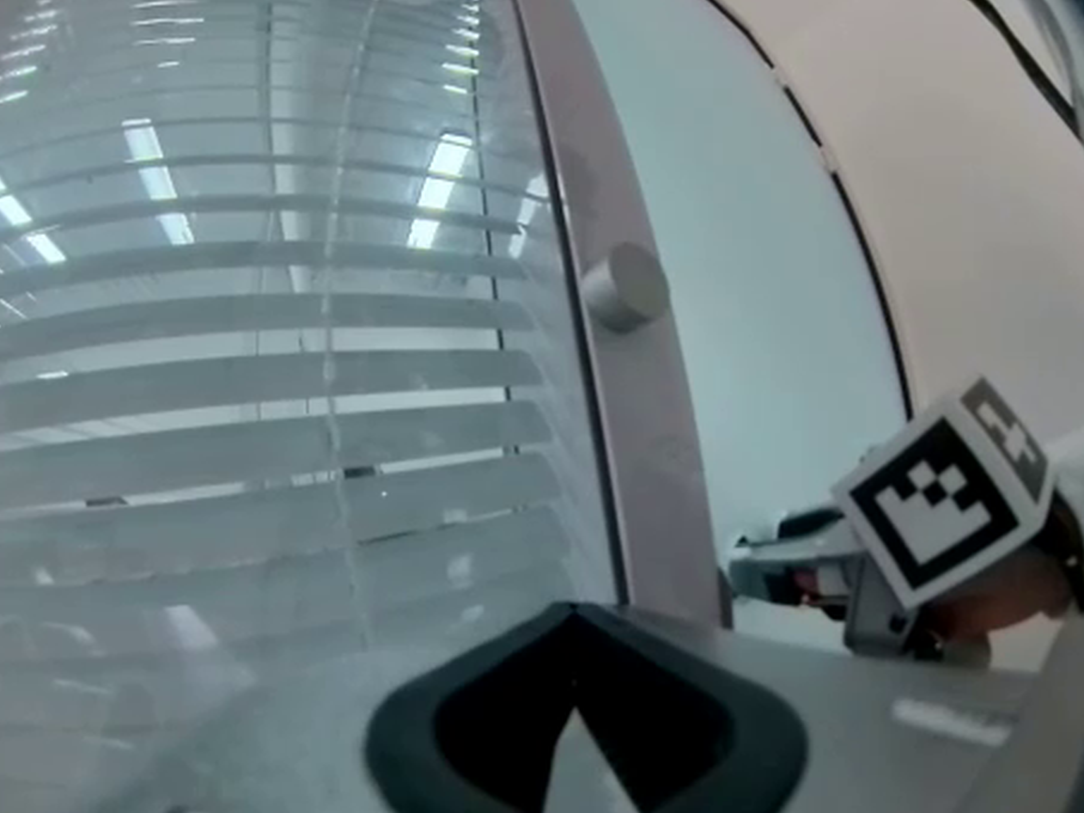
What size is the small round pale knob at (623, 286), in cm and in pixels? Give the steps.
Actual size ~ 2.8 cm
Edges: (607, 254), (642, 323)
Size in pixels = sqrt((642 - 607)**2 + (323 - 254)**2) = 77 px
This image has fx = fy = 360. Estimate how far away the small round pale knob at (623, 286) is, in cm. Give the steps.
Distance from the camera = focal length * actual size / size in pixels = 360 * 2.8 / 77 = 13.1 cm
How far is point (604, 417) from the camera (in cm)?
12.6
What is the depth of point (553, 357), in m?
0.131
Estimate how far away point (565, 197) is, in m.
0.129
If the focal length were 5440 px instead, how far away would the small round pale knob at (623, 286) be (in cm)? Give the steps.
Distance from the camera = focal length * actual size / size in pixels = 5440 * 2.8 / 77 = 197.8 cm
